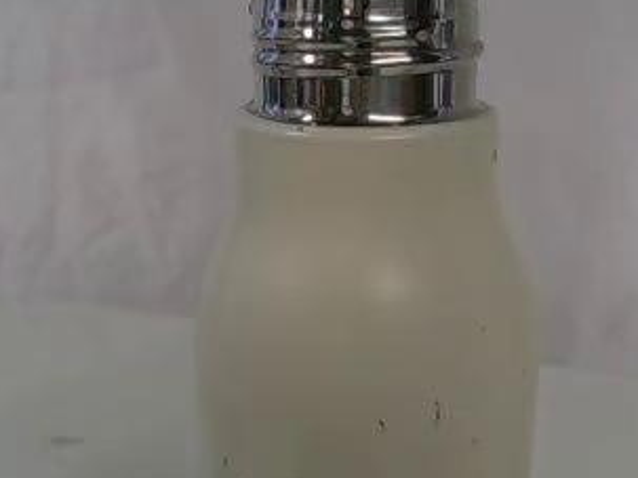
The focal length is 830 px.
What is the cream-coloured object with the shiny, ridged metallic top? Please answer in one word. Bottle
Point x=30, y=367: more than 35 cm from the lens or not? True or false? true
Could you tell me how far apart the bottle at x=367, y=415 and point x=601, y=270 really are? Answer in centimetres. 42.8 cm
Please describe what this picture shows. The picture shows a close view of a cream-coloured bottle with a shiny metallic threaded neck and several small dark marks on its body, standing against a pale background.
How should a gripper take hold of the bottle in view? It should grasp the bottle gently but firmly around its sides and keep it upright.
Estimate the distance between the camera and the bottle at x=367, y=415. Answer in centimetres. 14.6 cm
